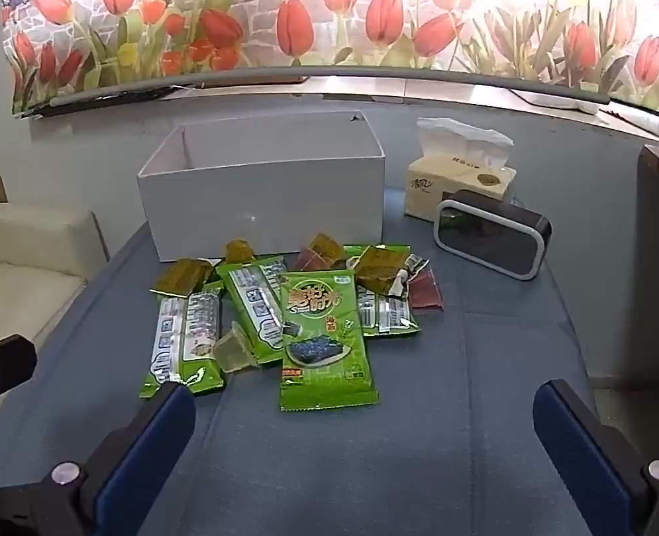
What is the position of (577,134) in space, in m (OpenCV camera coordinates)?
(0.436, -0.239, 0.597)

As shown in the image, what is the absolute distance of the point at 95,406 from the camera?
312 millimetres

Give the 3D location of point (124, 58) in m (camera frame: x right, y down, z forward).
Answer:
(-0.393, -0.390, 0.625)

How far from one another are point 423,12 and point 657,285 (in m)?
0.783

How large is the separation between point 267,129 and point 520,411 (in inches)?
20.31

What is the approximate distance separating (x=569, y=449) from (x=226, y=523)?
246mm

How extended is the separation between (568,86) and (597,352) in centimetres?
68.6

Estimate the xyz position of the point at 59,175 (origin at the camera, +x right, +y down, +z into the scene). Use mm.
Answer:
(-701, -234, 866)

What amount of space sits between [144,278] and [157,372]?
172 mm

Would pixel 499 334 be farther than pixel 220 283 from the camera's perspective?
No

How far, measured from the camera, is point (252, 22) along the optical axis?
569 millimetres

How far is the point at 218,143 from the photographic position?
60.2cm

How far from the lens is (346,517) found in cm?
24.0

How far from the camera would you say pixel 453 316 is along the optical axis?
1.308ft

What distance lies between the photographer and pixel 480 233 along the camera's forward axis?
44.6 centimetres

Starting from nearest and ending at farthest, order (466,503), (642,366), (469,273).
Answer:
1. (466,503)
2. (469,273)
3. (642,366)

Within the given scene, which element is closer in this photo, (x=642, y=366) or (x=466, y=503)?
(x=466, y=503)

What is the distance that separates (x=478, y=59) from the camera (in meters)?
0.541

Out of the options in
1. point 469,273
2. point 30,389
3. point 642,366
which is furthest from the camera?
point 642,366

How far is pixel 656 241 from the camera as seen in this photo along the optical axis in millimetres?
663

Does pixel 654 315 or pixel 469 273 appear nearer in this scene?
pixel 469 273

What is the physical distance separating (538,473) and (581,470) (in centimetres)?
23.6

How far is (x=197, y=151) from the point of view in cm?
60.5
